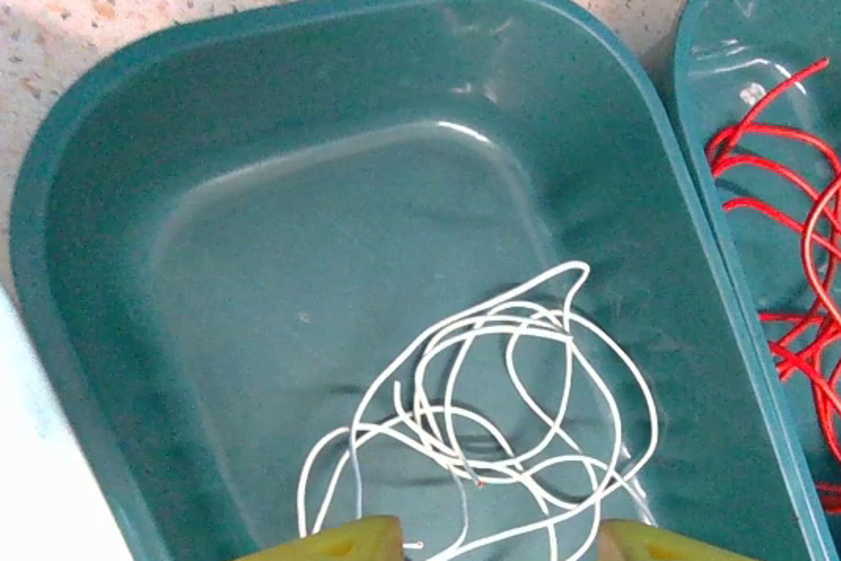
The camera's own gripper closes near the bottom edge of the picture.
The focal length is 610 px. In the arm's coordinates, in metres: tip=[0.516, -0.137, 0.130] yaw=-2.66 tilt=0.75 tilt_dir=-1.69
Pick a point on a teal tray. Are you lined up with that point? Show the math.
Teal tray: pixel (98, 156)
Where the gripper would land if lowered vertically: (338, 475)
Error right in the picture ≈ -0.064 m
Error up in the picture ≈ 0.073 m
Picture right, in the arm's axes = (cos(yaw), sin(yaw)) = (cos(-2.66), sin(-2.66)) = (-0.886, -0.463)
Picture up, in the arm's axes = (-sin(yaw), cos(yaw)) = (0.463, -0.886)
Move = error right × picture right + error up × picture up = -0.064 × (-0.886, -0.463) + 0.073 × (0.463, -0.886) = (0.091, -0.035) m
Target = tip + move = (0.516, -0.137) + (0.091, -0.035) = (0.607, -0.172) m
Distance to move = √(0.091² + (-0.035)²) = 0.097 m
Lined up (within 0.02 m)? 0.097 ≥ 0.02, so no
